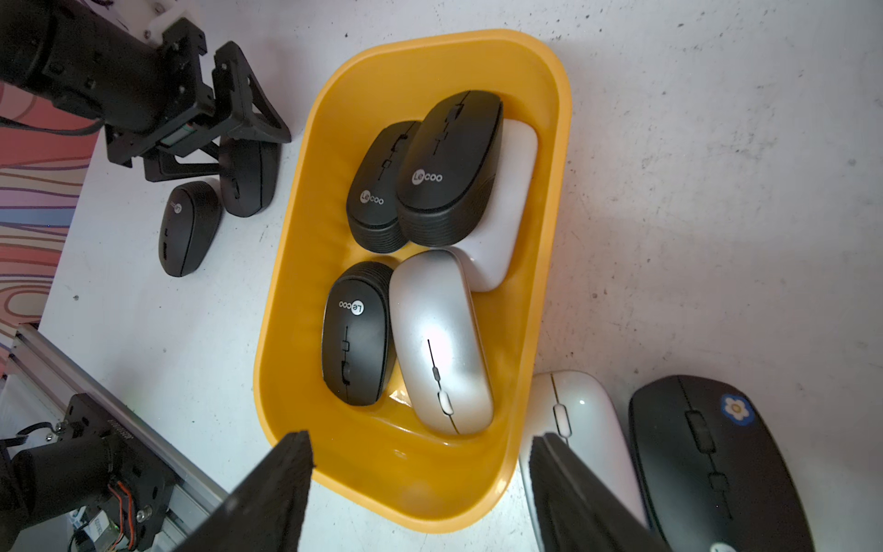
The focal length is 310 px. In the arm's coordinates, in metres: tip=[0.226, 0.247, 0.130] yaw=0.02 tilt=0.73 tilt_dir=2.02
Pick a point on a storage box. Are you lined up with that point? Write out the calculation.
Storage box: pixel (291, 267)
Going straight down, the gripper lands at: (486, 399)
Offset right in the image ~ -0.125 m
Offset up in the image ~ 0.077 m
Image right, in the arm's axes = (cos(yaw), sin(yaw)) = (cos(0.02), sin(0.02)) = (1.000, 0.020)
Image up, in the arm's axes = (-sin(yaw), cos(yaw)) = (-0.020, 1.000)
Move = offset right * image right + offset up * image up = -0.125 * (1.000, 0.020) + 0.077 * (-0.020, 1.000) = (-0.127, 0.074) m
New position = tip + move = (0.226, 0.247) + (-0.127, 0.074) = (0.099, 0.321) m
Length of the move = sqrt((-0.127)**2 + 0.074**2) = 0.147 m
Lined up (within 0.02 m)? 0.147 >= 0.02, so no
